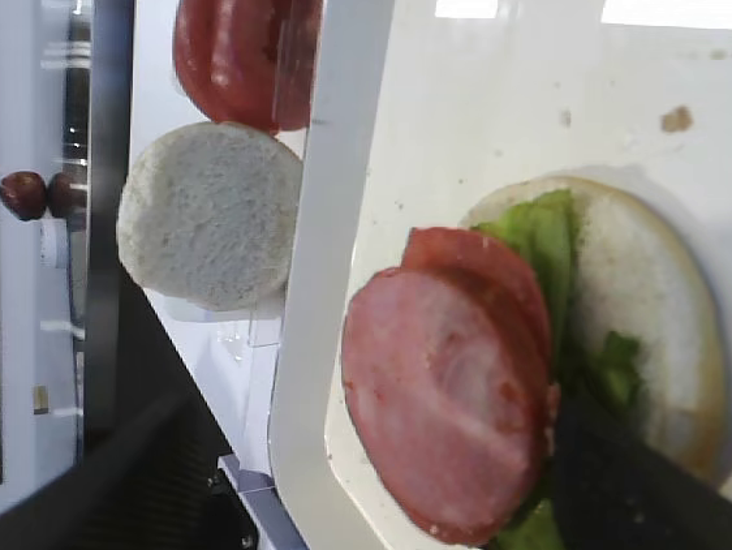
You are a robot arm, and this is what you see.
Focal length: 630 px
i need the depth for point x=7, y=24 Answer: 131.3 centimeters
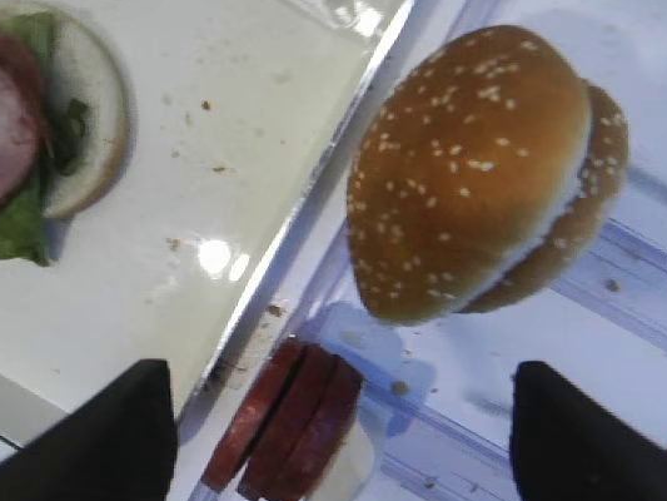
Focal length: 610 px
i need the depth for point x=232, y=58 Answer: 25.3 centimeters
